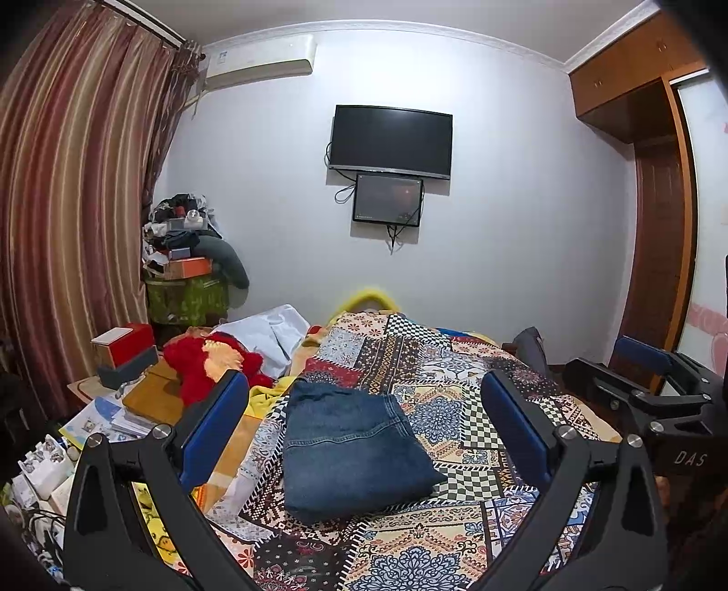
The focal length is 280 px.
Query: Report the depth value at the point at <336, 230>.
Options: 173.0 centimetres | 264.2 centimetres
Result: 173.0 centimetres
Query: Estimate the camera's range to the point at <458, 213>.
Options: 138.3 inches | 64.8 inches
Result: 64.8 inches
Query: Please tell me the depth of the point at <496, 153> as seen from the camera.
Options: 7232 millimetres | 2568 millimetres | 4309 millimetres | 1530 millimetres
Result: 1530 millimetres
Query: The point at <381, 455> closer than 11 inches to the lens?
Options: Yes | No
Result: No
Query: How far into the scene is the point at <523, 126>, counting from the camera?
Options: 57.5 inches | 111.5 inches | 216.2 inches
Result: 57.5 inches
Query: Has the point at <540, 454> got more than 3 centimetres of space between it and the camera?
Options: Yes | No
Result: Yes
